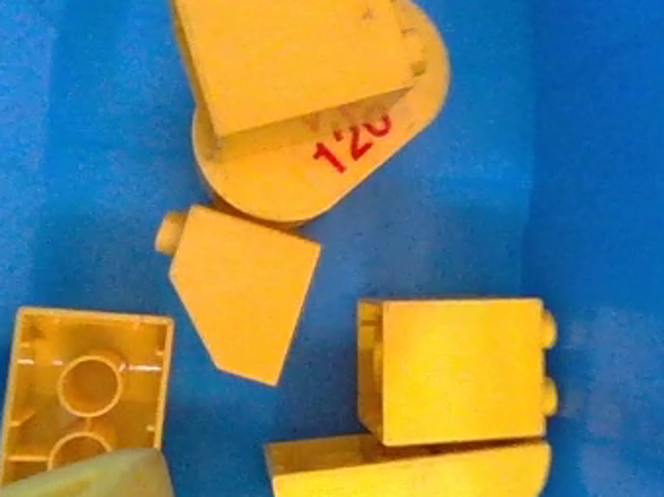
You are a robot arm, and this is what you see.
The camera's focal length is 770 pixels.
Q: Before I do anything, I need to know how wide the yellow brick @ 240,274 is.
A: 29 millimeters
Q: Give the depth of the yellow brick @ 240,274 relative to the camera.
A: 165 millimeters
